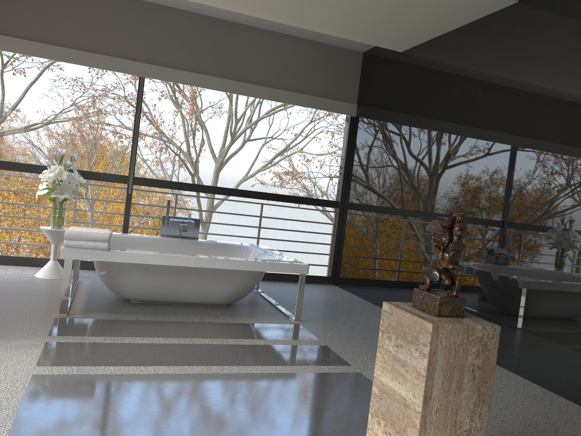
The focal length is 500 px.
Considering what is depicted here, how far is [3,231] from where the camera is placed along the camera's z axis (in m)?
49.0

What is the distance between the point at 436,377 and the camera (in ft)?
5.57

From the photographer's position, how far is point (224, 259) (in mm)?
4061

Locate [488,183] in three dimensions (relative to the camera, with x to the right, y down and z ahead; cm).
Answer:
(159, -24, 404)

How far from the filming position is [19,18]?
5107mm

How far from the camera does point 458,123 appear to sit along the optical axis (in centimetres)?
446

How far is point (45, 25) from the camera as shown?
17.0 feet

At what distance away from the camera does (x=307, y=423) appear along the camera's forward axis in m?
2.40

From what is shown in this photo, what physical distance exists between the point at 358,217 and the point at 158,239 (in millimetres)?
2391

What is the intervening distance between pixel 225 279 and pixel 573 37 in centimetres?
317

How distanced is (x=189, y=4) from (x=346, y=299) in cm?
365

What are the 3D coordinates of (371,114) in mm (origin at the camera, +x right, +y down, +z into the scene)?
(973, -1171, 6013)

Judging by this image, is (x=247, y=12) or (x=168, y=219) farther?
(x=168, y=219)

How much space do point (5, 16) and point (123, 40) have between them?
114 centimetres

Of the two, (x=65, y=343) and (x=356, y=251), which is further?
(x=356, y=251)

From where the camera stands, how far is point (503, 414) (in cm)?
281

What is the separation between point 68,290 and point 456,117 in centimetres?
352

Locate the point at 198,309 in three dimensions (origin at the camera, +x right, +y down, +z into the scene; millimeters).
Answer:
(-797, 836, 4377)

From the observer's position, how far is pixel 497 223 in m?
3.89

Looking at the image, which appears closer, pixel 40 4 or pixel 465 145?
pixel 465 145

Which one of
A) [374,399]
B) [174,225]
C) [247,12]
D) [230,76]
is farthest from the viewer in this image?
[230,76]

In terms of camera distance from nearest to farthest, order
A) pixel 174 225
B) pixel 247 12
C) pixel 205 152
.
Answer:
pixel 247 12 → pixel 174 225 → pixel 205 152

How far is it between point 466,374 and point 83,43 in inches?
201
